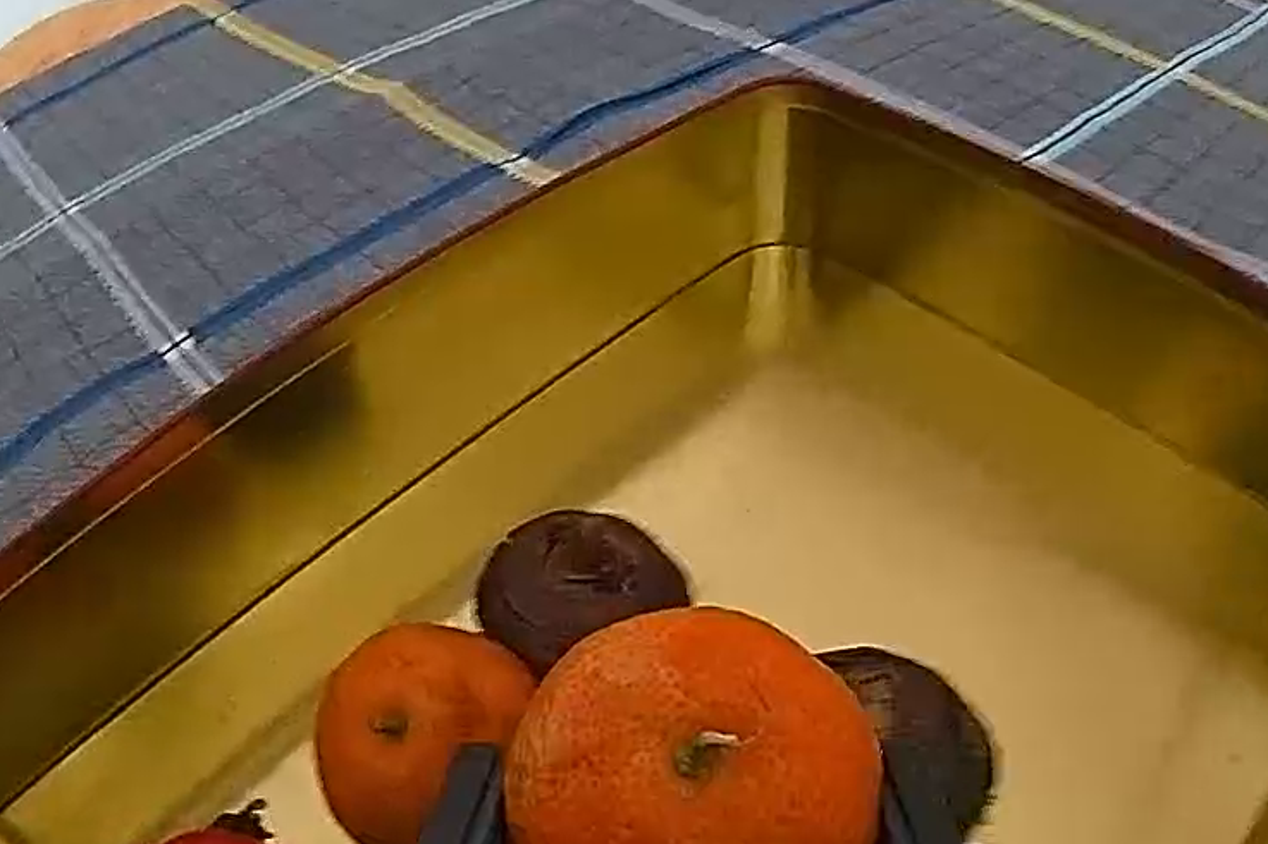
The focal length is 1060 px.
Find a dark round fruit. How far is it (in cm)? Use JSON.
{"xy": [907, 698], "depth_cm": 14.9}
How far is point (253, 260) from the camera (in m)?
0.27
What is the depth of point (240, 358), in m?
0.24
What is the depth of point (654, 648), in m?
0.11
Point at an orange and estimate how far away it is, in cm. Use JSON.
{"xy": [695, 776], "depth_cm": 9.7}
